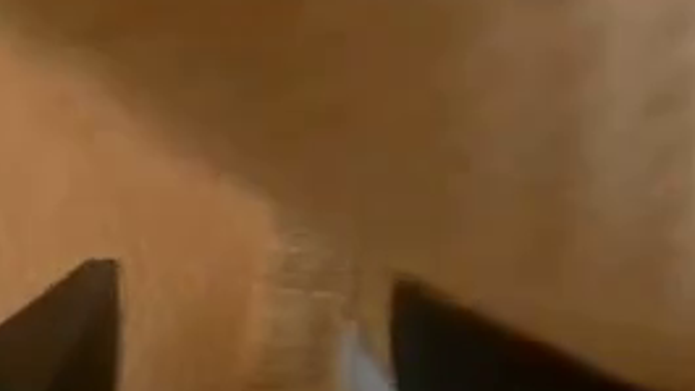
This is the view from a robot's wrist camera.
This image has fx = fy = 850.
### what is the distance from camera to pixel <74, 93> minus the distance to pixel <536, 232>
Give it in inches.
2.8 inches farther.

### Which is nearer to us in this shot, pixel <371, 387> or pixel <407, 213>?
Looks like pixel <407, 213>.

### Is the gap between the camera and pixel <184, 51> smaller than 1 inch?
no

### depth of pixel <179, 24>
Give it in inches.
The camera is 2.4 inches from pixel <179, 24>.

### For this image, is pixel <447, 135> less than 6 inches away from the camera?
yes

### In the actual world, pixel <536, 232> is how far from pixel <74, 93>? Give it in inches.
Roughly 3.8 inches.

